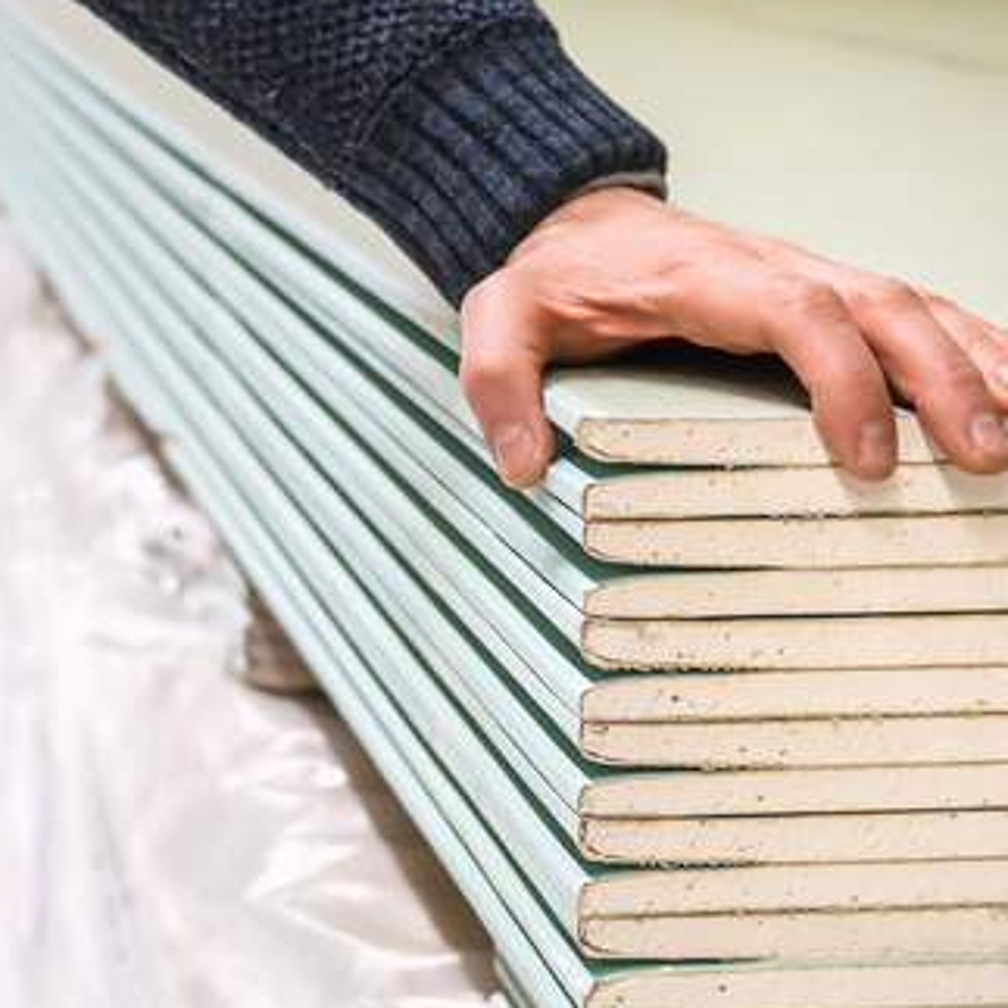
Give me the depth of the ribbed cuff near [491, 151].
A) 251.8 cm
B) 108.1 cm
C) 165.0 cm
=> B
How wide must the gripper open to fit around the ribbed cuff near [491, 151]?
A) 11.0 cm
B) 7.9 cm
=> B
